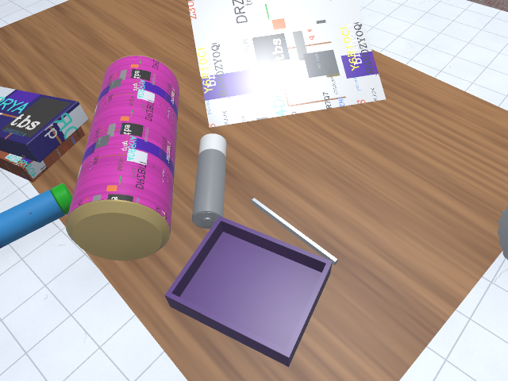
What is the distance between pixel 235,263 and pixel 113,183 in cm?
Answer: 8
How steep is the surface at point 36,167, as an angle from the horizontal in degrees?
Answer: 90
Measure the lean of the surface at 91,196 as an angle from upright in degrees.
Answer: 76
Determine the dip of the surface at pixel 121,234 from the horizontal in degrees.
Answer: 90
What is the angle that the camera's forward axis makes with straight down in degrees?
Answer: 40
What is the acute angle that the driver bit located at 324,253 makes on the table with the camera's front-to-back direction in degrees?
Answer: 42
